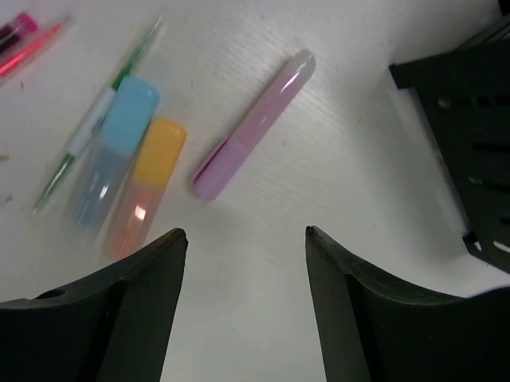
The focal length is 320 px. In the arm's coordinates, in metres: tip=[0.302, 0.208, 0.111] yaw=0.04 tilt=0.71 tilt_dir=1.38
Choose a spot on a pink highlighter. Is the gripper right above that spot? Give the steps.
Pink highlighter: pixel (218, 169)
Spot straight below the gripper: (227, 199)
Offset right in the picture ≈ -0.006 m
Offset up in the picture ≈ 0.024 m
Picture right, in the arm's axes = (cos(yaw), sin(yaw)) = (cos(0.04), sin(0.04)) = (0.999, 0.040)
Picture up, in the arm's axes = (-sin(yaw), cos(yaw)) = (-0.040, 0.999)
Move = offset right · picture right + offset up · picture up = -0.006 · (0.999, 0.040) + 0.024 · (-0.040, 0.999) = (-0.007, 0.024) m
New position = tip + move = (0.302, 0.208) + (-0.007, 0.024) = (0.295, 0.232) m
Distance to move = √((-0.007)² + 0.024²) = 0.025 m
Lined up (within 0.02 m)? 0.025 ≥ 0.02, so no
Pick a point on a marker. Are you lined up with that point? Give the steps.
Marker: pixel (92, 119)
Spot straight below the gripper: (227, 199)
Offset right in the picture ≈ -0.083 m
Offset up in the picture ≈ 0.057 m
Picture right, in the arm's axes = (cos(yaw), sin(yaw)) = (cos(0.04), sin(0.04)) = (0.999, 0.040)
Picture up, in the arm's axes = (-sin(yaw), cos(yaw)) = (-0.040, 0.999)
Move = offset right · picture right + offset up · picture up = -0.083 · (0.999, 0.040) + 0.057 · (-0.040, 0.999) = (-0.085, 0.054) m
New position = tip + move = (0.302, 0.208) + (-0.085, 0.054) = (0.217, 0.262) m
Distance to move = √((-0.085)² + 0.054²) = 0.101 m
Lined up (within 0.02 m)? 0.101 ≥ 0.02, so no
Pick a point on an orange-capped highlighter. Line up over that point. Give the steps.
Orange-capped highlighter: pixel (163, 142)
Spot straight below the gripper: (227, 199)
Offset right in the picture ≈ -0.040 m
Offset up in the picture ≈ 0.042 m
Picture right, in the arm's axes = (cos(yaw), sin(yaw)) = (cos(0.04), sin(0.04)) = (0.999, 0.040)
Picture up, in the arm's axes = (-sin(yaw), cos(yaw)) = (-0.040, 0.999)
Move = offset right · picture right + offset up · picture up = -0.040 · (0.999, 0.040) + 0.042 · (-0.040, 0.999) = (-0.042, 0.040) m
New position = tip + move = (0.302, 0.208) + (-0.042, 0.040) = (0.260, 0.248) m
Distance to move = √((-0.042)² + 0.040²) = 0.058 m
Lined up already (within 0.02 m)? 0.058 ≥ 0.02, so no
